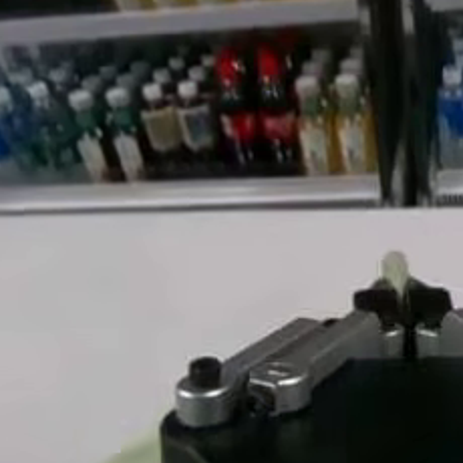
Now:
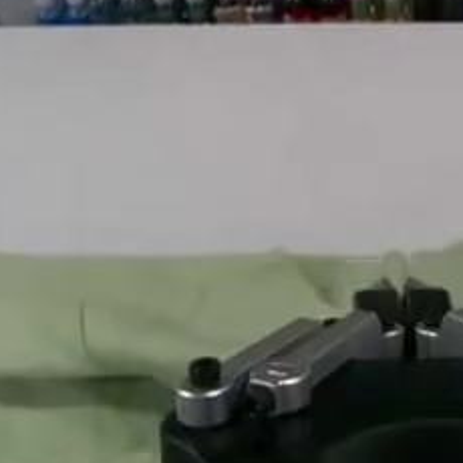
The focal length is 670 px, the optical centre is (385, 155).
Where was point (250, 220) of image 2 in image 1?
out of view
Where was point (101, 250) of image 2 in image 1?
out of view
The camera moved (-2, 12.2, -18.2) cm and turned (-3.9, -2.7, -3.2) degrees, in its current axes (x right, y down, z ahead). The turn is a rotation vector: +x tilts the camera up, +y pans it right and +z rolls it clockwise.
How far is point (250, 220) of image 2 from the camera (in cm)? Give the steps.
In image 1: out of view, so can't triangulate
Depth ≈ 38.6 cm
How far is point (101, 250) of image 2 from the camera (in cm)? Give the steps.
In image 1: out of view, so can't triangulate
Depth ≈ 37.5 cm
